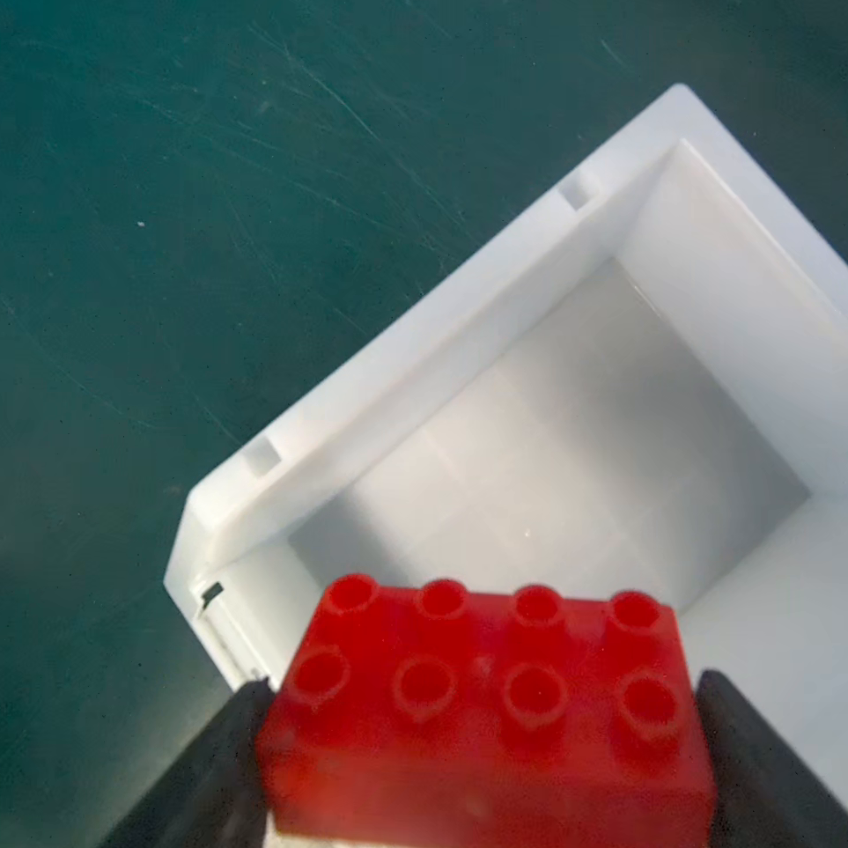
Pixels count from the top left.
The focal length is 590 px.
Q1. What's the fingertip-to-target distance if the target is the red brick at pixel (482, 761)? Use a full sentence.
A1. The distance separating the red brick at pixel (482, 761) from the fingertips is 1.8 centimetres.

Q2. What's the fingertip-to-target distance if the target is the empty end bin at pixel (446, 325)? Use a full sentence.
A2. The distance separating the empty end bin at pixel (446, 325) from the fingertips is 7.7 centimetres.

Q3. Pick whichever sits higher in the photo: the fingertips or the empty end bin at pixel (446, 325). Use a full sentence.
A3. The empty end bin at pixel (446, 325) is higher in the photo.

